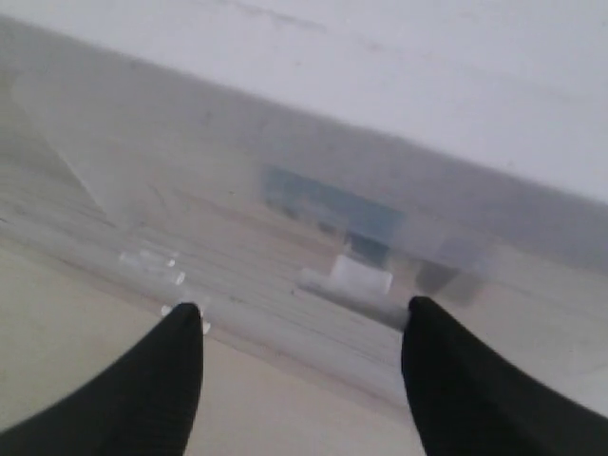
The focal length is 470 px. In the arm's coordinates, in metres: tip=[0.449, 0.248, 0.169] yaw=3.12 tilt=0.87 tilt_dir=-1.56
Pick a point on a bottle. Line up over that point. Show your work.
Bottle: at (328, 203)
Spot straight below the gripper: (303, 408)
Error right in the picture ≈ 0.007 m
Error up in the picture ≈ 0.021 m
Picture right, in the arm's axes = (cos(yaw), sin(yaw)) = (cos(3.12), sin(3.12)) = (-1.000, 0.022)
Picture up, in the arm's axes = (-sin(yaw), cos(yaw)) = (-0.022, -1.000)
Move = error right × picture right + error up × picture up = 0.007 × (-1.000, 0.022) + 0.021 × (-0.022, -1.000) = (-0.007, -0.021) m
New position = tip + move = (0.449, 0.248) + (-0.007, -0.021) = (0.442, 0.227) m
Distance to move = √((-0.007)² + (-0.021)²) = 0.022 m
Lined up to begin with (within 0.02 m)? 0.022 ≥ 0.02, so no
